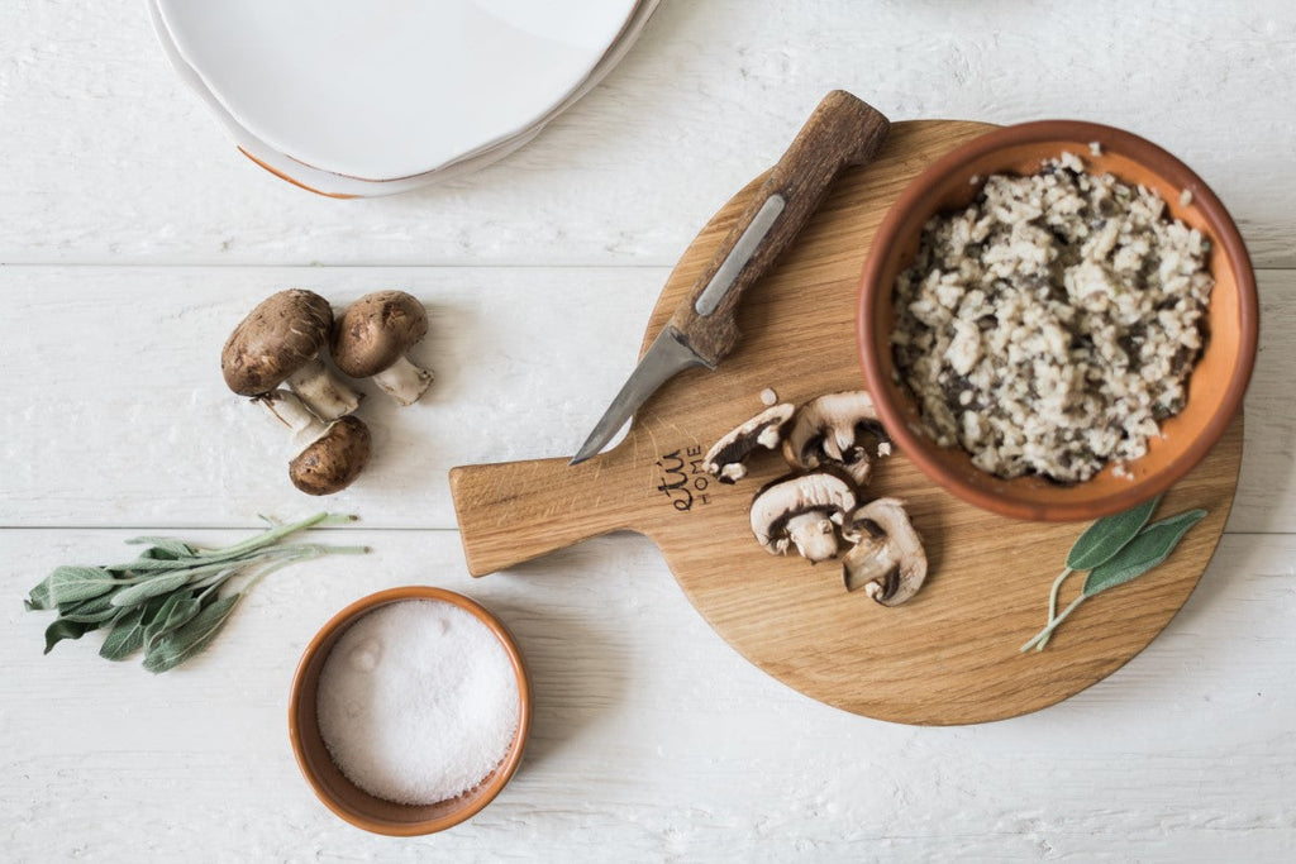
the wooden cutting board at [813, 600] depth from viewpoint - 0.668 m
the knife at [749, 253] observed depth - 0.647 m
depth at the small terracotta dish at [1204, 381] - 0.604 m
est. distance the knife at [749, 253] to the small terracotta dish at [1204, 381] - 0.193 m
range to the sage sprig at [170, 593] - 0.726 m
